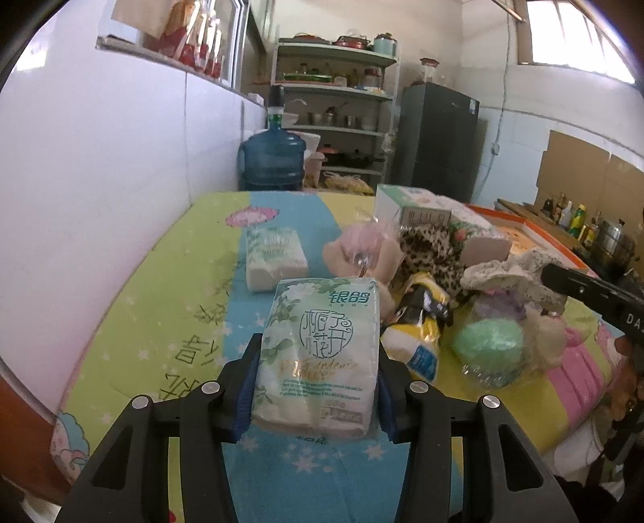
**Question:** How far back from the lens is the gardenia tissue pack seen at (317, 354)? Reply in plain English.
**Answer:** Estimated at 0.095 m.

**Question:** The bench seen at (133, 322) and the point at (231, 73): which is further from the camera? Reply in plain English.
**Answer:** That's the point at (231, 73).

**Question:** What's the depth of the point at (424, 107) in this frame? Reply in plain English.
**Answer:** That's 1.471 m.

